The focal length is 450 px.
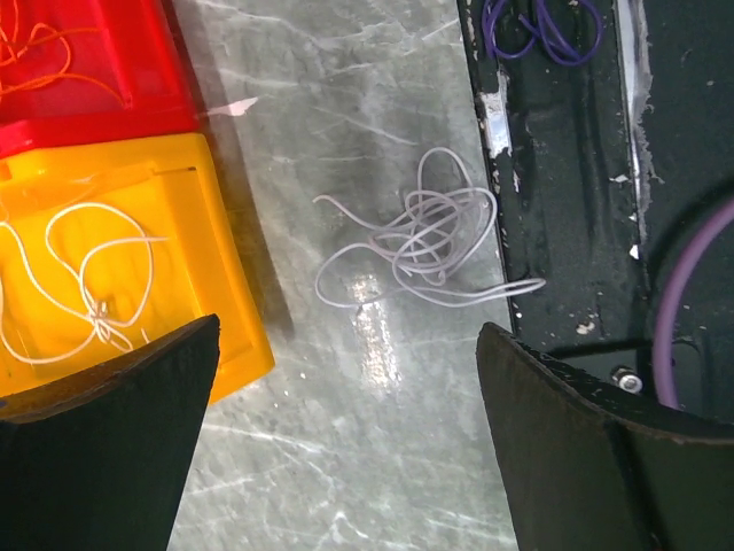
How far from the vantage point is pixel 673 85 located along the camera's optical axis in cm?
19.3

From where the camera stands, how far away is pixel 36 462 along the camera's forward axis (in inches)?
2.65

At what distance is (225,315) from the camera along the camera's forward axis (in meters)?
0.21

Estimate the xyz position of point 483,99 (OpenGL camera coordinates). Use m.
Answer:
(0.055, 0.084, -0.209)

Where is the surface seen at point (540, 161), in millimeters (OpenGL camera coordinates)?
(83, 55, -211)

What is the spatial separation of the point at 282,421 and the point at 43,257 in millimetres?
171

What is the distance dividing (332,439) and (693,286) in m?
0.20

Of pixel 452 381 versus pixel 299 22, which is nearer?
pixel 299 22

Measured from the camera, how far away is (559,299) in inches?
8.83

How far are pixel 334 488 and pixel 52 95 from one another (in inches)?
10.75

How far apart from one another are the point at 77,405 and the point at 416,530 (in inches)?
9.71

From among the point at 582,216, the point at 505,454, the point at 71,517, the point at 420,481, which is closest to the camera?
the point at 71,517

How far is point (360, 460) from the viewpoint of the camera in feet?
0.87

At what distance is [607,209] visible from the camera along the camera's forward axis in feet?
0.69

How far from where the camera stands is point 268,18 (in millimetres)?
216

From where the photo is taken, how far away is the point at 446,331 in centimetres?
23.9

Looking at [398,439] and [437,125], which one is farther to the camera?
[398,439]
